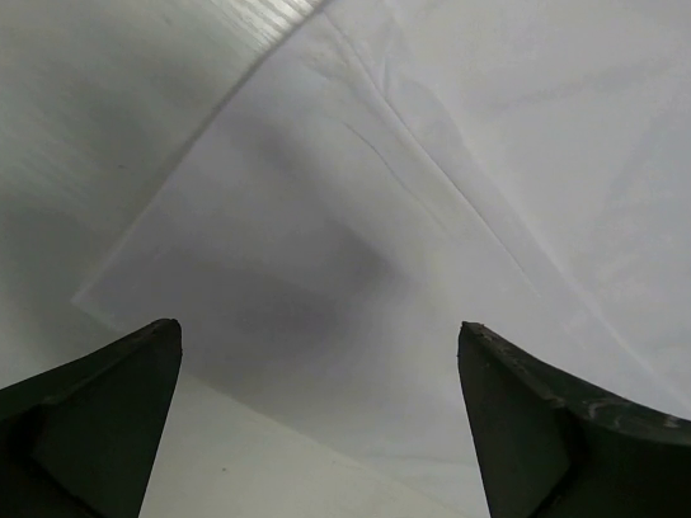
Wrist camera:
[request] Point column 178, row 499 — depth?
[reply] Looking through the camera, point column 178, row 499 is about 0.216 m away.
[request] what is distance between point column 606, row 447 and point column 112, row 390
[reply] The real-world distance between point column 606, row 447 and point column 112, row 390 is approximately 0.093 m.
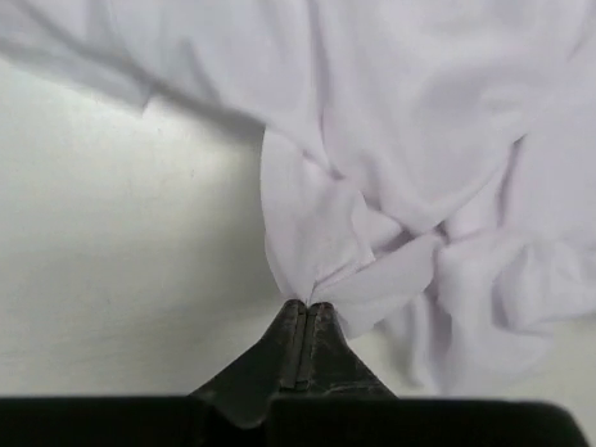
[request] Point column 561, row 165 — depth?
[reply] Looking through the camera, point column 561, row 165 is about 0.280 m away.
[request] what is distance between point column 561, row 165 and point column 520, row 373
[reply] The real-world distance between point column 561, row 165 and point column 520, row 373 is approximately 0.120 m.
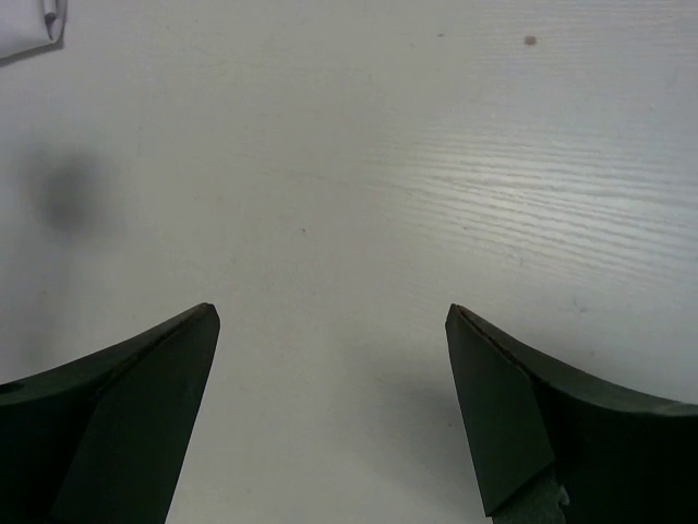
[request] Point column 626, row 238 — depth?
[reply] Looking through the camera, point column 626, row 238 is about 0.219 m away.
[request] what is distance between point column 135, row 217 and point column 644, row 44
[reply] The real-world distance between point column 135, row 217 and point column 644, row 44 is approximately 0.407 m.
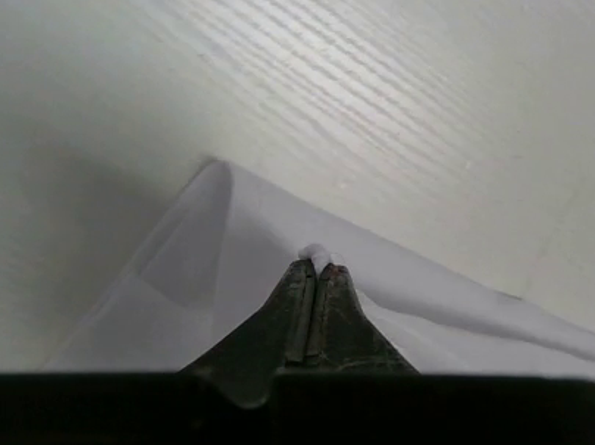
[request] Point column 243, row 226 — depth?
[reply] Looking through the camera, point column 243, row 226 is about 0.225 m away.
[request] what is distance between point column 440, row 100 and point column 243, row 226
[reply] The real-world distance between point column 440, row 100 and point column 243, row 226 is approximately 0.093 m.
